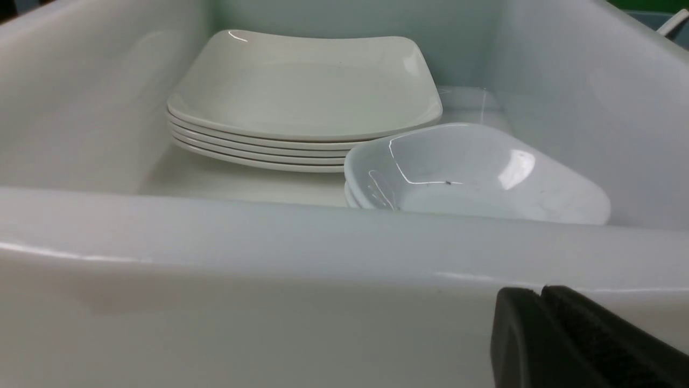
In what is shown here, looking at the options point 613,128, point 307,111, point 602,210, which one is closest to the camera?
point 602,210

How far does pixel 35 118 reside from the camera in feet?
0.956

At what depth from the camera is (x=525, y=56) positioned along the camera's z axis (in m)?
0.465

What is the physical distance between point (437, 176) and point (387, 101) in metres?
0.188

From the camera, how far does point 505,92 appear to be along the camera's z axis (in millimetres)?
510

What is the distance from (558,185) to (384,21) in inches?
14.02

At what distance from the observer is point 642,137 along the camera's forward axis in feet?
0.933

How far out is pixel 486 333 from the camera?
0.133 m

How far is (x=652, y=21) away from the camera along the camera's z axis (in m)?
0.589

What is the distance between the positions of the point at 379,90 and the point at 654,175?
0.268m

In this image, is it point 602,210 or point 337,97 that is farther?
point 337,97

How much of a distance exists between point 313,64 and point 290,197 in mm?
204

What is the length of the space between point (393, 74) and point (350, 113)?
0.303 feet

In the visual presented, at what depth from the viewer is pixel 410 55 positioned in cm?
51.7

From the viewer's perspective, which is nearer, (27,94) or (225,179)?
(27,94)

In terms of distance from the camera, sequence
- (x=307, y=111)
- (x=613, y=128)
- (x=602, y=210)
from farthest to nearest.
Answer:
(x=307, y=111) → (x=613, y=128) → (x=602, y=210)

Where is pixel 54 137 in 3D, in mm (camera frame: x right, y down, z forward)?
(-185, -40, 308)

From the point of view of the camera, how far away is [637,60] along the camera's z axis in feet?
0.969

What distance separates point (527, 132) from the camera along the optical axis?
1.481 ft

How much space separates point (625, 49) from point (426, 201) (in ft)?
0.543

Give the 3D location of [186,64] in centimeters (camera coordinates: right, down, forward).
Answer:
(-15.8, -13.4, 48.0)

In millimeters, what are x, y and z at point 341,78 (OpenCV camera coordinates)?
(-5, -126, 504)

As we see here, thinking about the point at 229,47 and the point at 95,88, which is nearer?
the point at 95,88
